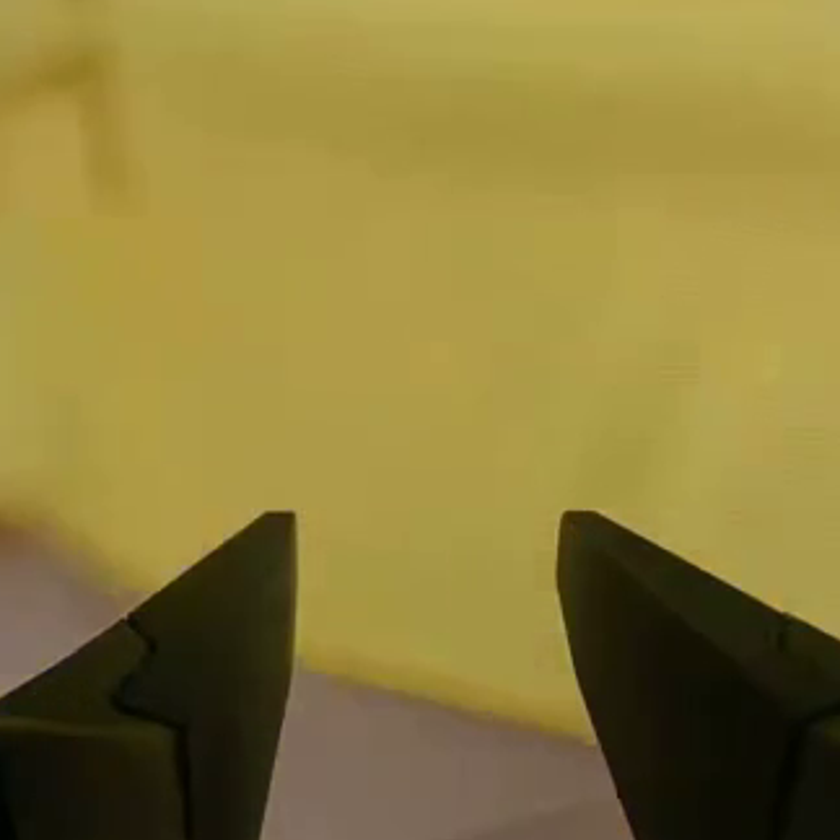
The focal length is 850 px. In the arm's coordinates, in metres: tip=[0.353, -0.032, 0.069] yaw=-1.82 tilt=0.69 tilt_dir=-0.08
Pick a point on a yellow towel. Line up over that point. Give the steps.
Yellow towel: at (429, 234)
Where the gripper would land: (461, 594)
Gap right in the picture ~ -0.005 m
Gap up in the picture ~ 0.085 m
Picture right, in the arm's axes = (cos(yaw), sin(yaw)) = (cos(-1.82), sin(-1.82)) = (-0.247, -0.969)
Picture up, in the arm's axes = (-sin(yaw), cos(yaw)) = (0.969, -0.247)
Move = gap right * picture right + gap up * picture up = -0.005 * (-0.247, -0.969) + 0.085 * (0.969, -0.247) = (0.084, -0.016) m
Target = tip + move = (0.353, -0.032) + (0.084, -0.016) = (0.437, -0.048) m
Distance to move = sqrt(0.084**2 + (-0.016)**2) = 0.086 m
Lined up before moving (within 0.02 m)? 0.086 >= 0.02, so no
